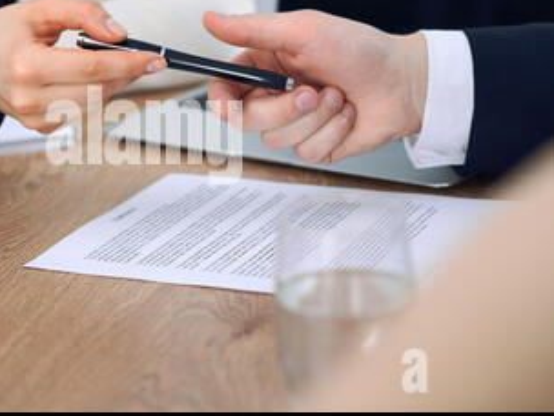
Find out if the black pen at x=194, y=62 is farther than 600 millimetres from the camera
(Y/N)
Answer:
Y.
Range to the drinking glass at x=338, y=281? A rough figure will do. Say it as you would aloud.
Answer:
Six hundred two millimetres.
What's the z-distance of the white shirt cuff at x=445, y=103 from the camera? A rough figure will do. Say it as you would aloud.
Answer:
Eight hundred twenty-two millimetres.
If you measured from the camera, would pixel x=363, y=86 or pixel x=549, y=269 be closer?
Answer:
Pixel x=549, y=269.
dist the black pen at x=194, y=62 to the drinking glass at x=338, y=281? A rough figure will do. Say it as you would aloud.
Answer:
Two hundred thirty-two millimetres.
